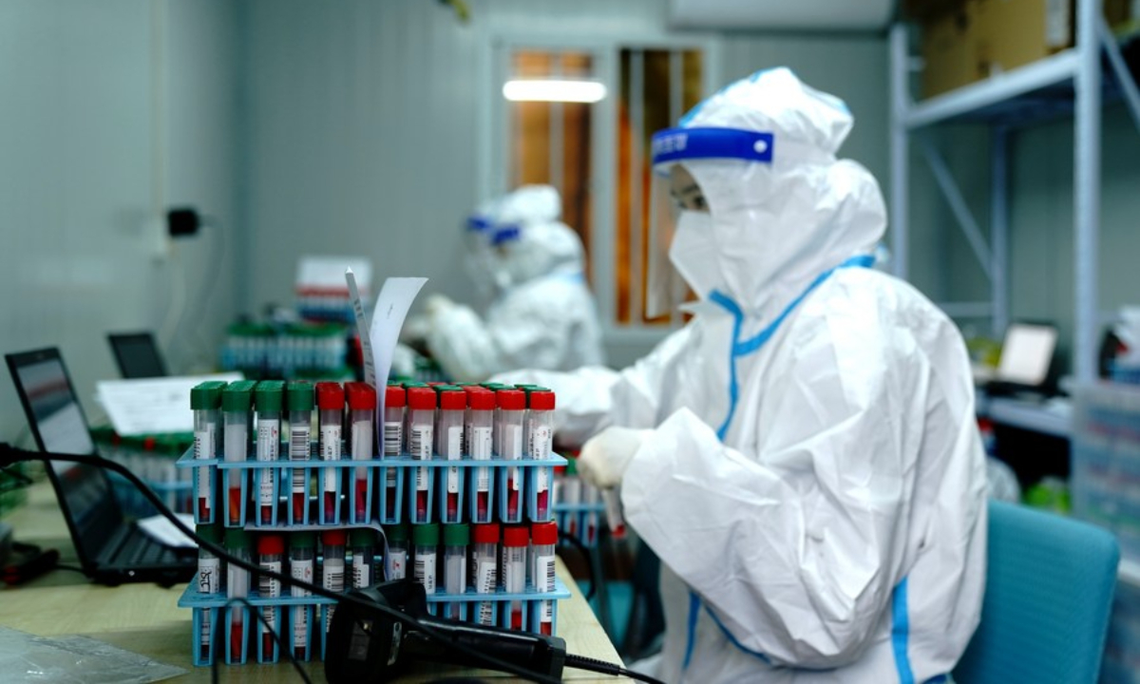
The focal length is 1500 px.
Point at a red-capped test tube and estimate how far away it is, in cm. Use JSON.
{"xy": [421, 443], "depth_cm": 115.9}
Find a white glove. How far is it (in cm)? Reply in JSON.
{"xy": [609, 455], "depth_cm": 146.9}
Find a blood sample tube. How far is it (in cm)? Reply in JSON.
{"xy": [331, 443], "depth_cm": 115.0}
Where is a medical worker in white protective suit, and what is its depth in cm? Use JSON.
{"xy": [522, 300], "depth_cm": 348.9}
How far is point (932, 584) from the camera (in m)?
1.450
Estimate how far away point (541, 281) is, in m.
3.558
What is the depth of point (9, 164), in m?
1.712
